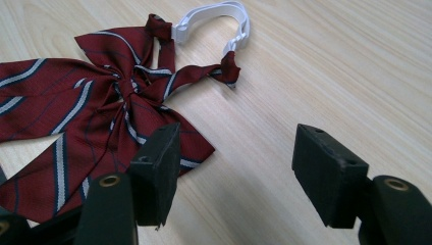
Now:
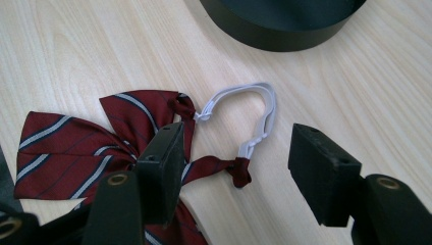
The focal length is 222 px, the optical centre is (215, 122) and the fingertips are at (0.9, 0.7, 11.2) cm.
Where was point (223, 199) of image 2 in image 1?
[219, 106]
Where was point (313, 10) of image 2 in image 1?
out of view
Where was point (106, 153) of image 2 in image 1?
[86, 81]
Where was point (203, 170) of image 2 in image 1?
[189, 76]
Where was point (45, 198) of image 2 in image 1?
[22, 138]
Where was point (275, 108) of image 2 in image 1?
[248, 19]
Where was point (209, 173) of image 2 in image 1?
[196, 78]
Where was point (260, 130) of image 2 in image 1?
[238, 32]
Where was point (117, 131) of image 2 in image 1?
[96, 59]
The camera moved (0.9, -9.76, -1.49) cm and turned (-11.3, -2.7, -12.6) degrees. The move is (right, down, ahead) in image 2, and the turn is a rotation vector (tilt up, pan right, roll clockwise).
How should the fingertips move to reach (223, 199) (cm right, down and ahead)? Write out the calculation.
In image 1: (219, 106)
Lens distortion: small
Without the rotation = (219, 106) rotated by (11.3, 2.7, 12.6) degrees = (238, 64)
Parallax in y = 64 - 199 = -135 px
Pixels from centre = 64 - 122 = -58 px
Depth = (focal length × move down - pixels from centre × move ahead) / parallax = (222 × (-9.76) - (-58) × (-1.49)) / (-135) = (-2166.72 - 86.42) / (-135) = -2253.14 / (-135) = 16.7 cm
Right of the camera = (x - centre x) × depth / focal length = (223 - 215) × 16.7 / 222 = 0.6 cm
Down from the camera = (y - centre y) × depth / focal length = (199 - 122) × 16.7 / 222 = 5.8 cm
Offset = (right, down, depth) - fingertips = (0.6, 5.8, 16.7) - (0.9, 0.7, 11.2) = (-0.3, 5.1, 5.5) cm
Would the fingertips close on that exact spot? no
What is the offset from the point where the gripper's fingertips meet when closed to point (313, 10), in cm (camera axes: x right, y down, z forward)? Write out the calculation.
In image 1: out of view, so can't triangulate
Depth ≈ 20.3 cm
Right of the camera = (x - centre x) × depth / focal length = (313 - 215) × 20.3 / 222 = 9.0 cm
Down from the camera = (y - centre y) × depth / focal length = (10 - 122) × 20.3 / 222 = -10.2 cm
Offset = (right, down, depth) - fingertips = (9.0, -10.2, 20.3) - (0.9, 0.7, 11.2) = (8.1, -10.9, 9.1) cm
Would the fingertips close on that exact spot? no
